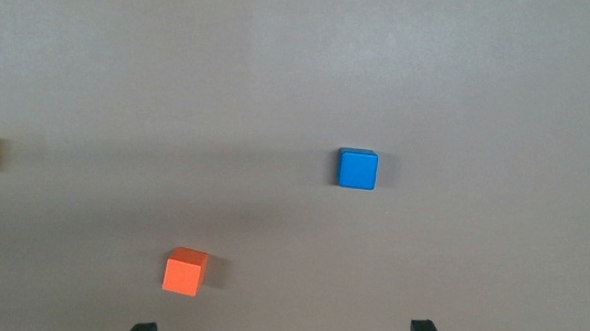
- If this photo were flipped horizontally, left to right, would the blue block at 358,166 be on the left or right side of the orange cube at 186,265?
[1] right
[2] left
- [2] left
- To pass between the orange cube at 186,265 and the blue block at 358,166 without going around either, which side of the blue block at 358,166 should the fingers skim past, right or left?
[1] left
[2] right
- [1] left
